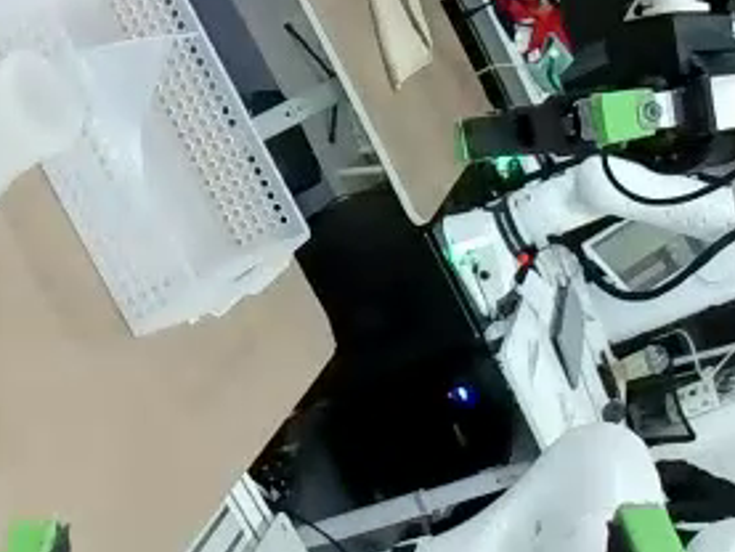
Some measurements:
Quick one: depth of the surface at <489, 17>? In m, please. 3.723
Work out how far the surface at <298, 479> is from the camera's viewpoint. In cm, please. 249.3
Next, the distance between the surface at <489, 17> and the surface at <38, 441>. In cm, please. 344.2
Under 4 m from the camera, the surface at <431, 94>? yes
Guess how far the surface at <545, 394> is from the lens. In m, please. 2.011
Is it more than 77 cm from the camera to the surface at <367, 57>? yes
